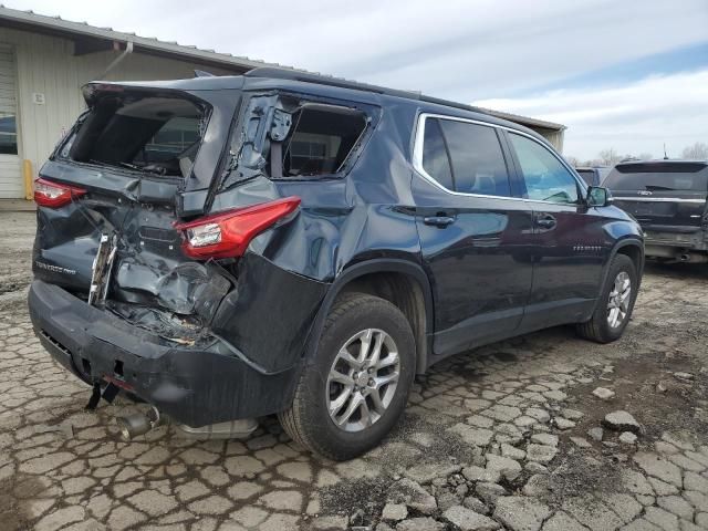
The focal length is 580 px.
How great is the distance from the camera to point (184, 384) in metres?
2.26

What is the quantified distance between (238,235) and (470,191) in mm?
1632

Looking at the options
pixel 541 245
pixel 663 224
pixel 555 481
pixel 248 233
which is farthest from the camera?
pixel 663 224

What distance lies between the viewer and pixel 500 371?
14.0 ft

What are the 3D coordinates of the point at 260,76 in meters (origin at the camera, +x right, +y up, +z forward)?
(-0.42, 0.85, 2.59)

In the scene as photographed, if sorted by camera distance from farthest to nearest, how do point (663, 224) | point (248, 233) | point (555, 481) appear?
point (663, 224), point (555, 481), point (248, 233)

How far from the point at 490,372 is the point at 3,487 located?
3053 mm

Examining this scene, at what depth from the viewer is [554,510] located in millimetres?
2529

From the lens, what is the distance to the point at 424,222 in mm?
3051

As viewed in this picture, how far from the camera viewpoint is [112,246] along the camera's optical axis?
278cm

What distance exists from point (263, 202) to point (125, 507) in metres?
1.42

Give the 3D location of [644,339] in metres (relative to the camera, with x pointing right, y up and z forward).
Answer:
(2.64, -0.67, 5.25)

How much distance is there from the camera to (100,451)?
9.50 ft

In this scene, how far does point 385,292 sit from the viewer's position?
3.15m

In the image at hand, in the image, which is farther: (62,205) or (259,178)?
(62,205)

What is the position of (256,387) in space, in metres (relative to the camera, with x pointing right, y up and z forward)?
(-0.41, -0.51, 2.42)

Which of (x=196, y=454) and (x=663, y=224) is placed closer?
(x=196, y=454)

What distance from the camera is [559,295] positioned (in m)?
4.22

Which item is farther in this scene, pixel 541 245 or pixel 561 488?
pixel 541 245

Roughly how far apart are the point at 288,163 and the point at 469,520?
1.77 m

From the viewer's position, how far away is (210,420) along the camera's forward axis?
7.73ft

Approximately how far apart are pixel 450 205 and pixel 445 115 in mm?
595

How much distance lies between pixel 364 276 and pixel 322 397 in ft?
2.12
